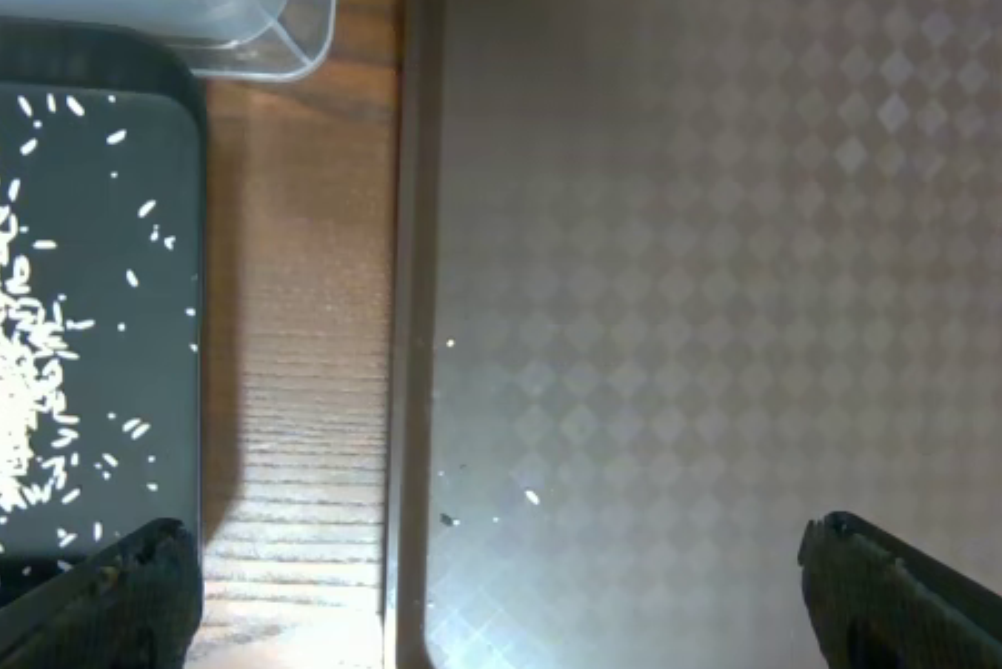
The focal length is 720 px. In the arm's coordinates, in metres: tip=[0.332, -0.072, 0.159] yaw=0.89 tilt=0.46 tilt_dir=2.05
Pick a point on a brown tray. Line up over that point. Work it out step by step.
Brown tray: pixel (736, 232)
Going straight down, the gripper lands at: (401, 376)
Offset right in the image ~ 0.128 m
Offset up in the image ~ 0.053 m
Image right, in the arm's axes = (cos(yaw), sin(yaw)) = (cos(0.89), sin(0.89)) = (0.629, 0.777)
Image up, in the arm's axes = (-sin(yaw), cos(yaw)) = (-0.777, 0.629)
Move = offset right * image right + offset up * image up = 0.128 * (0.629, 0.777) + 0.053 * (-0.777, 0.629) = (0.039, 0.133) m
Goal = tip + move = (0.332, -0.072) + (0.039, 0.133) = (0.371, 0.061) m
Distance to move = sqrt(0.039**2 + 0.133**2) = 0.139 m
Lined up already (within 0.02 m)? 0.139 >= 0.02, so no
